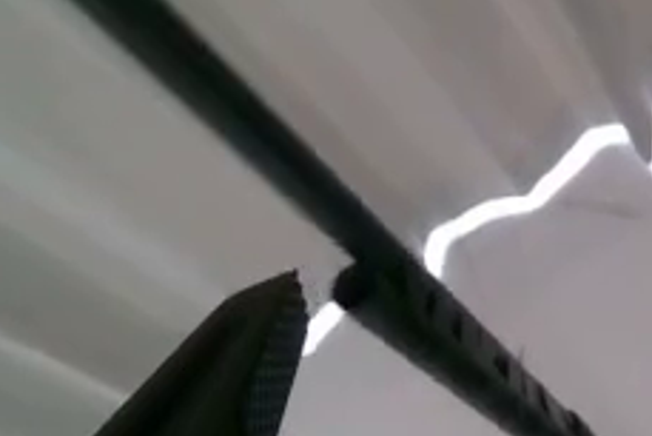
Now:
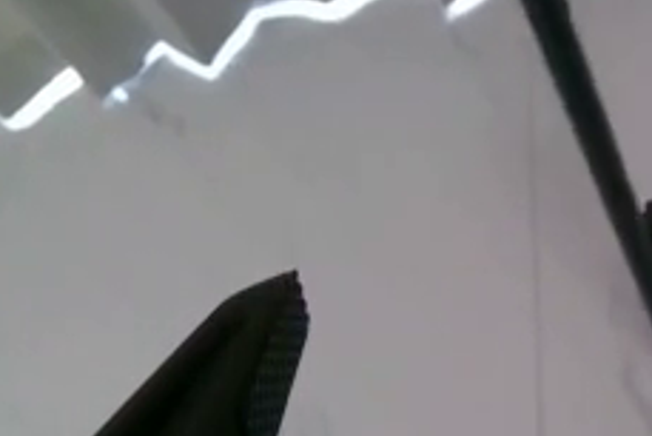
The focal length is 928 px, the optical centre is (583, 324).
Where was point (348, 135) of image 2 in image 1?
out of view
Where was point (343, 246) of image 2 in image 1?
out of view
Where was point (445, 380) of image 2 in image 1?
out of view
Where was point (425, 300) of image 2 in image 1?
out of view
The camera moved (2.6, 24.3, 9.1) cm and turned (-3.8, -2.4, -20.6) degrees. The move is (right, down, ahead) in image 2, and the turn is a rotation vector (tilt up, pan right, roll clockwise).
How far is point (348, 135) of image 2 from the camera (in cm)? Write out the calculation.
In image 1: out of view, so can't triangulate
Depth by eye ≈ 120.1 cm
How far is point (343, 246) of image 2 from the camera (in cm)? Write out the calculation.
In image 1: out of view, so can't triangulate
Depth by eye ≈ 111.2 cm
